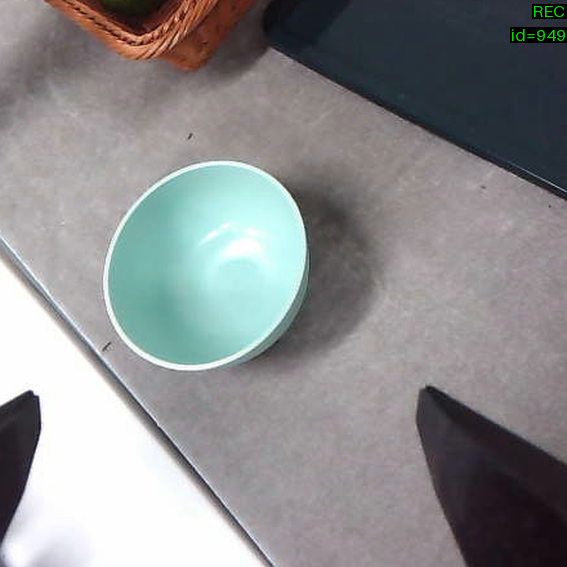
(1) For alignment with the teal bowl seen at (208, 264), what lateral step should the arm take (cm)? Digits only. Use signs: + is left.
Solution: 1.4
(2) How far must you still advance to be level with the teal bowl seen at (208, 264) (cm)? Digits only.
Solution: 24.0
